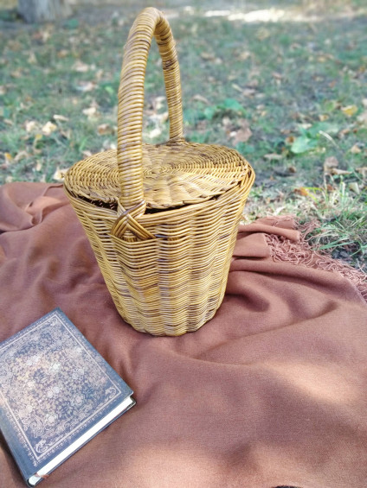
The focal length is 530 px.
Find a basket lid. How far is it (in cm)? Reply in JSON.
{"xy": [162, 174], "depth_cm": 70.3}
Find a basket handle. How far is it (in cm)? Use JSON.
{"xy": [136, 100], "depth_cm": 57.2}
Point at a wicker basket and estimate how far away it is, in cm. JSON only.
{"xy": [160, 205], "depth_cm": 60.9}
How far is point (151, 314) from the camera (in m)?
0.725
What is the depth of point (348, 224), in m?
0.914
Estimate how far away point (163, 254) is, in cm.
63.0
